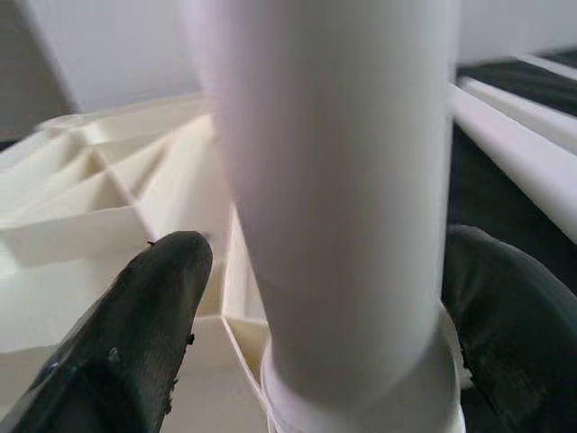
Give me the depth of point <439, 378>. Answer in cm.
7.4 cm.
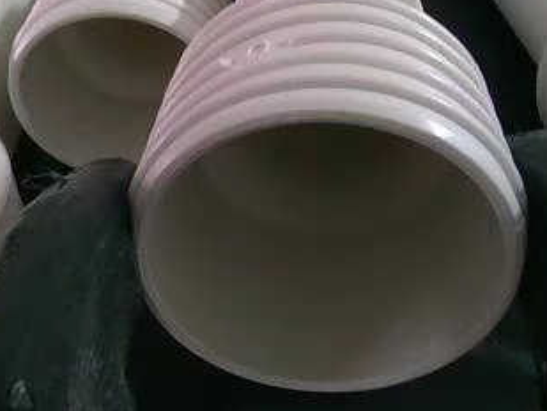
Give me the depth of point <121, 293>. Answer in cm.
8.1 cm.
